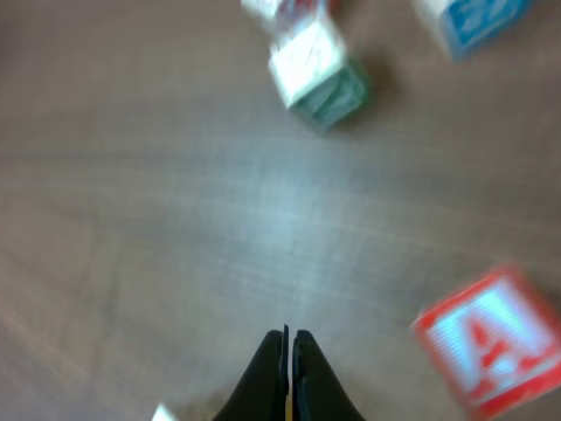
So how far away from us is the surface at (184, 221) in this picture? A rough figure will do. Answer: Depth: 0.22 meters.
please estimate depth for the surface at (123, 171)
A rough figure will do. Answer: 0.27 meters.
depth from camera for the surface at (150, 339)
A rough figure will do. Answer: Its depth is about 0.21 meters.
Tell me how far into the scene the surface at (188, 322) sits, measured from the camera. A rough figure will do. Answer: 0.20 meters.
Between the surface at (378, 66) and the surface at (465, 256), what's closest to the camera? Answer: Looks like the surface at (465, 256).
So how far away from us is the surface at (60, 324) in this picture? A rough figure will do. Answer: About 0.26 meters.
